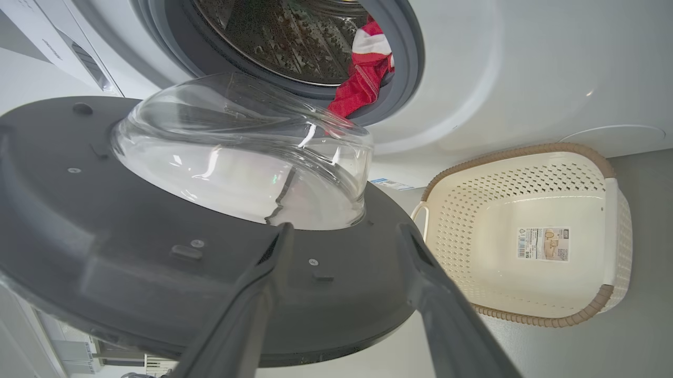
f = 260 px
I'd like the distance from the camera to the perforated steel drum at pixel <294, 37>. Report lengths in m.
Around 0.608 m.
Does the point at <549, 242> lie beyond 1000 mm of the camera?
No.
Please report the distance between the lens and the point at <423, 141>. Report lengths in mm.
Around 427 mm.
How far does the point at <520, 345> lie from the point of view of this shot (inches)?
Around 17.2 in.
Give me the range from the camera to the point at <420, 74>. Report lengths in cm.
Around 30.0 cm.
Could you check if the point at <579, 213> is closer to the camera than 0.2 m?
No.
